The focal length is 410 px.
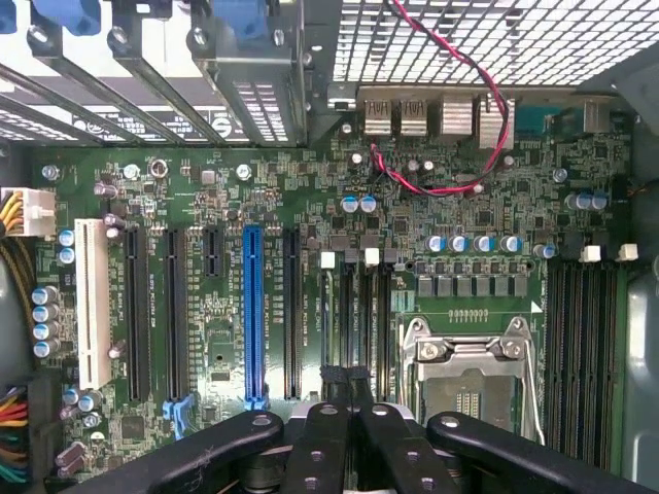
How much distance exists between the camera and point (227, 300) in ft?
0.721

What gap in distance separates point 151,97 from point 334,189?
104 millimetres

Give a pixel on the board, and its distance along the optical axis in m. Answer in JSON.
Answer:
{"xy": [463, 205], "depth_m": 0.222}

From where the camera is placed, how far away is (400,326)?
221 mm

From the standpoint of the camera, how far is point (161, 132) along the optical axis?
0.190 metres

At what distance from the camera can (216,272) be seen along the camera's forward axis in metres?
0.209

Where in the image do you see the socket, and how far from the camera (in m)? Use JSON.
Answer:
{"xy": [470, 381], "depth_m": 0.224}

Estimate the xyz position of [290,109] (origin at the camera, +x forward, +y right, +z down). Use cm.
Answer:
(15.1, -1.4, -5.3)

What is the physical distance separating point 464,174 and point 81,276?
8.17 inches

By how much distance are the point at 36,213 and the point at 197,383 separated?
11.8 centimetres

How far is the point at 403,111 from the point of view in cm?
20.1

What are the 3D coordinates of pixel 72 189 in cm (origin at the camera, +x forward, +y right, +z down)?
(21.4, -13.6, -3.3)

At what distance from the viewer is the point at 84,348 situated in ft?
0.670

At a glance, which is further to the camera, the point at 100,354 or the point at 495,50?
the point at 100,354

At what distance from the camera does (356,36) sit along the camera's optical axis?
0.136 m

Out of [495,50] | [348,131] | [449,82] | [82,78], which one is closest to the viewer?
[82,78]

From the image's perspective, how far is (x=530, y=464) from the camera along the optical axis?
8.3 cm

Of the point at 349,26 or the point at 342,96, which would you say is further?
the point at 342,96

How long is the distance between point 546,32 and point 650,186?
13.1 centimetres
